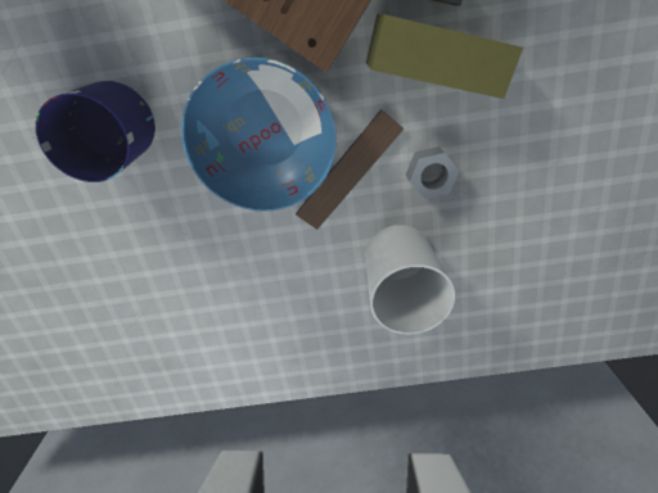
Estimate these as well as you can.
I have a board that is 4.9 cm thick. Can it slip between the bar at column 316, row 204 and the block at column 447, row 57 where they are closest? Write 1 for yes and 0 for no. 0
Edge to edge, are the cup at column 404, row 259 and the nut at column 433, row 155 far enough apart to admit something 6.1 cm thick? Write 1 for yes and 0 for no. 0
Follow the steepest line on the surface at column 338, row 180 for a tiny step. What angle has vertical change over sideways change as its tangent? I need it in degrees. 0°.
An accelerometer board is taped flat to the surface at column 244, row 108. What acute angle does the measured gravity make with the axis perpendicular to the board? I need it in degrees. 0°.
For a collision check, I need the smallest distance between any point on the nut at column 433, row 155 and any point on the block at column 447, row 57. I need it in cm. 5.4 cm.
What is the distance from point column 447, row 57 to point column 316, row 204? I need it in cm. 16.8 cm.
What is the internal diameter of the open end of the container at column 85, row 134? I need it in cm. 6.4 cm.
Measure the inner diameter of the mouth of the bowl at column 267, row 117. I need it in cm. 11.7 cm.
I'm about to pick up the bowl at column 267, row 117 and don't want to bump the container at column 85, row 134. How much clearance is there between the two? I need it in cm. 3.5 cm.
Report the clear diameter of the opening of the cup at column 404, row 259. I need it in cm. 6.8 cm.
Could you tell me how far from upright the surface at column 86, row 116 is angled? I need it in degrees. 90°.
